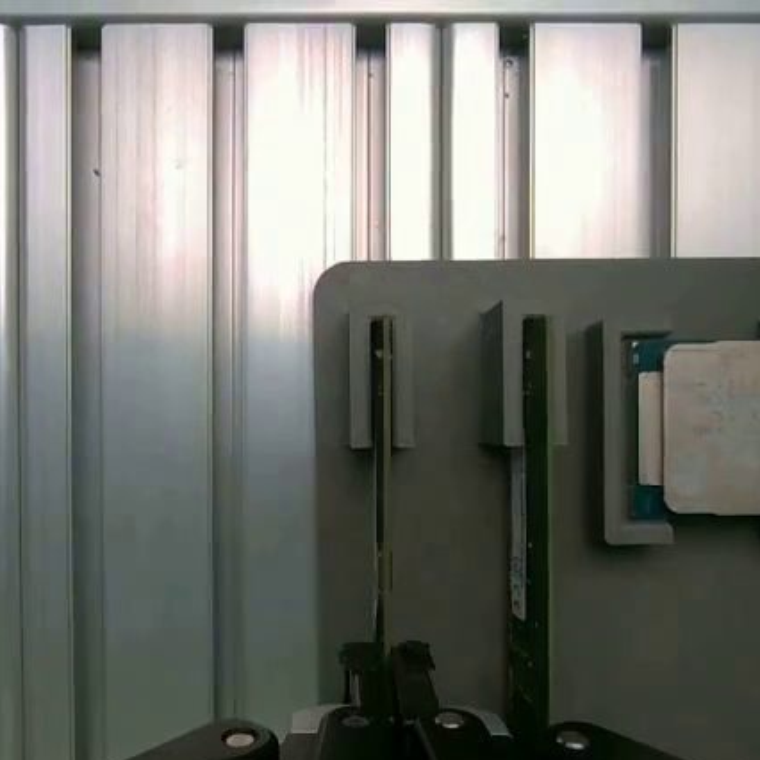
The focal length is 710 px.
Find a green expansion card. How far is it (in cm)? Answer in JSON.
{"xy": [530, 537], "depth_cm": 16.9}
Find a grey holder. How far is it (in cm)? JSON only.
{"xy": [461, 591], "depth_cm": 18.8}
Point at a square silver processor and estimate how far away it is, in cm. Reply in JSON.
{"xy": [737, 430], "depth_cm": 17.4}
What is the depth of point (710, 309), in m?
0.188
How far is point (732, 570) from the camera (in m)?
0.187
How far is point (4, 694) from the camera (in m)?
0.198
